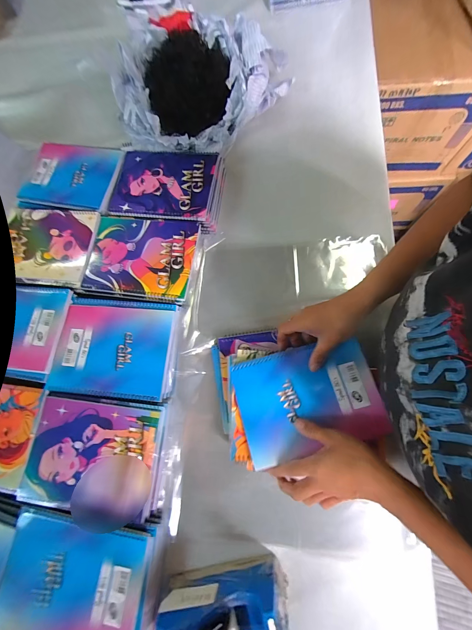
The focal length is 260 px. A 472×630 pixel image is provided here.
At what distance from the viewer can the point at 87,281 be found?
0.470 m

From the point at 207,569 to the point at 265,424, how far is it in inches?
8.95

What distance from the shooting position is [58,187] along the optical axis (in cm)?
53.7

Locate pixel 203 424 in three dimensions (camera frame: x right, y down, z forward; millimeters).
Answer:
(-54, 181, 428)

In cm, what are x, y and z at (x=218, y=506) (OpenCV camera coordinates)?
(-2.6, 28.7, 38.6)

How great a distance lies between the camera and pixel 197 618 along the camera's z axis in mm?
307

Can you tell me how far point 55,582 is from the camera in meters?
0.348

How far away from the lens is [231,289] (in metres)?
0.493

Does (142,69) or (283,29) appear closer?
(142,69)

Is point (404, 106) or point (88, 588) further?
point (404, 106)

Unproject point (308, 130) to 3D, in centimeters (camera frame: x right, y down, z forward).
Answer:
(16.0, -40.5, 56.8)

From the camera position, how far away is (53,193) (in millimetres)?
531

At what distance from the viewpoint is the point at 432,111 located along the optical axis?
66.0 cm

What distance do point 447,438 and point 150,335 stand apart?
0.388 metres

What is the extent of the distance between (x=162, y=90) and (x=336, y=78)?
1.361ft

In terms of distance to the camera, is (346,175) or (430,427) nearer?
(430,427)

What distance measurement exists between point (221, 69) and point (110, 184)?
314 mm

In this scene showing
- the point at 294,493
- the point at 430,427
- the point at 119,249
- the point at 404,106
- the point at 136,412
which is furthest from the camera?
the point at 404,106

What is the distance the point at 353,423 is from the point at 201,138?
591mm

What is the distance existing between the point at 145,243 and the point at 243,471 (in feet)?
1.397

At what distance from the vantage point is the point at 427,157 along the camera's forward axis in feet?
2.610

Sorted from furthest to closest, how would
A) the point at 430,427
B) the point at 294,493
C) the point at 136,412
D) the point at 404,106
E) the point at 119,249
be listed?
the point at 404,106, the point at 119,249, the point at 136,412, the point at 294,493, the point at 430,427

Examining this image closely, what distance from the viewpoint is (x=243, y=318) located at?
0.472 m
